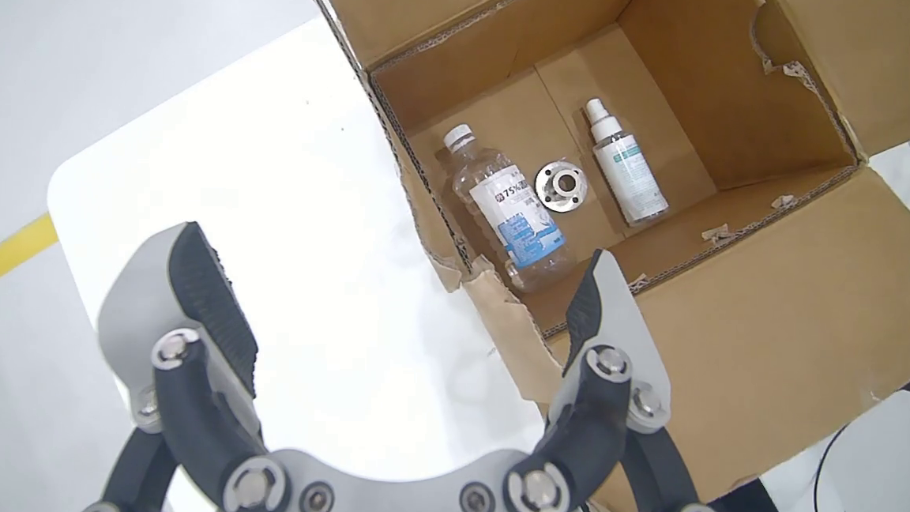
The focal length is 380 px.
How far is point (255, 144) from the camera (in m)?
0.456
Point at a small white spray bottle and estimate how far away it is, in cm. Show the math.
Location: (624, 166)
Endpoints: (590, 99), (650, 218)
Size in pixels = √((650 − 590)² + (218 − 99)²) = 133 px
Real size ≈ 13.9 cm
Depth = focal length × real size / size in pixels = 380 × 13.9 / 133 = 39.7 cm
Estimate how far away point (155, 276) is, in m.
0.083
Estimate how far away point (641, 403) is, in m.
0.081
